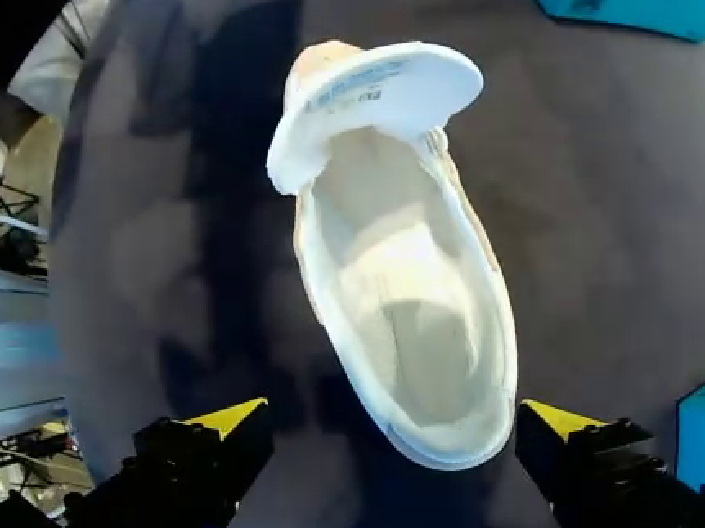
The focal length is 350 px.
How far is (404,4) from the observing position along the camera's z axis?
0.279 meters

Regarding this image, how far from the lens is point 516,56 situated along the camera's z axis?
25.3 centimetres

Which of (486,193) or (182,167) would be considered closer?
(486,193)

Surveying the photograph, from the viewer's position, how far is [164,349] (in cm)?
26.7

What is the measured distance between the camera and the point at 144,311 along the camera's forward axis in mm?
275

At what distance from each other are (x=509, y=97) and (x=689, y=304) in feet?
0.827

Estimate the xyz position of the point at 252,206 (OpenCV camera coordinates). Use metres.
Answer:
(-0.081, -0.046, 0.269)

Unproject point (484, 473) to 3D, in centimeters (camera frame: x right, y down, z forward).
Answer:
(9.7, 16.0, 21.2)

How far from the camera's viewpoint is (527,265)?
229mm

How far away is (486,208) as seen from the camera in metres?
0.239

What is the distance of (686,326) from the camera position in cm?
19.4

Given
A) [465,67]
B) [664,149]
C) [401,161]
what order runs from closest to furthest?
1. [465,67]
2. [401,161]
3. [664,149]

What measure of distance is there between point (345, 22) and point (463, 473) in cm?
41.9

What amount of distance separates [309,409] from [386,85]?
22.0 cm

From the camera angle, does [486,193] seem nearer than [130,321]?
Yes

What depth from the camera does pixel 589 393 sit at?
0.207 metres

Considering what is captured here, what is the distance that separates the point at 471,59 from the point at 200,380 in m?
0.364

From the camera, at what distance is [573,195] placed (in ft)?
0.752

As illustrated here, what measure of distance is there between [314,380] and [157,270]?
0.173m

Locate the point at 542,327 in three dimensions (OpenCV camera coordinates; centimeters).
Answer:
(13.8, 4.6, 22.1)

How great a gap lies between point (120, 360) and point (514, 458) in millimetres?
363

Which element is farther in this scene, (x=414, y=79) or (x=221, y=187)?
(x=221, y=187)

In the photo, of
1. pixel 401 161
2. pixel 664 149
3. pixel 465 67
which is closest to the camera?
pixel 465 67
